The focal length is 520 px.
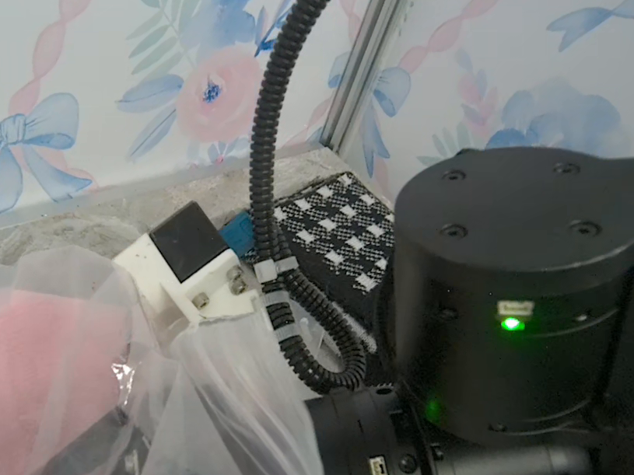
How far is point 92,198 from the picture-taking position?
0.587 metres

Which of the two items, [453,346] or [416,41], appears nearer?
[453,346]

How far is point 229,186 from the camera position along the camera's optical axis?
68.9cm

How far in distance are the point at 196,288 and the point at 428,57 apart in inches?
25.58

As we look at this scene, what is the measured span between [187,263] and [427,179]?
10.0 cm

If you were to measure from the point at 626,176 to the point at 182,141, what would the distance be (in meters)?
0.593

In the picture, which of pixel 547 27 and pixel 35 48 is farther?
pixel 547 27

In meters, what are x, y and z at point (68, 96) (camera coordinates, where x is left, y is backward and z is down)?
(0.260, -0.523, -0.137)

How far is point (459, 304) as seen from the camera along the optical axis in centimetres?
13.7

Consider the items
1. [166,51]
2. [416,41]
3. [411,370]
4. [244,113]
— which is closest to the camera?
[411,370]

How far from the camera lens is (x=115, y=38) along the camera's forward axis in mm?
532

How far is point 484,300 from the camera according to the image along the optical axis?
133 millimetres

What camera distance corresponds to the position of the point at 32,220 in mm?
536

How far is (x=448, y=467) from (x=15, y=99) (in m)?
0.501

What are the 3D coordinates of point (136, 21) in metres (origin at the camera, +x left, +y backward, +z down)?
(0.189, -0.542, -0.207)

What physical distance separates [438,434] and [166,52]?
1.742ft

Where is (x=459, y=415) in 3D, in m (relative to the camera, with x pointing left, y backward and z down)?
(-0.040, -0.157, 0.049)

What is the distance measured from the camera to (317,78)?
2.628 ft

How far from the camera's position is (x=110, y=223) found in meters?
0.556

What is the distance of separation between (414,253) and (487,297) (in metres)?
0.020

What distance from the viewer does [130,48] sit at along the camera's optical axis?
55.1 cm

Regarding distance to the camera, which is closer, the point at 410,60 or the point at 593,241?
the point at 593,241

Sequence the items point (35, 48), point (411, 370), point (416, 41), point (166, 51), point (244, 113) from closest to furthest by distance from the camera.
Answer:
point (411, 370), point (35, 48), point (166, 51), point (244, 113), point (416, 41)
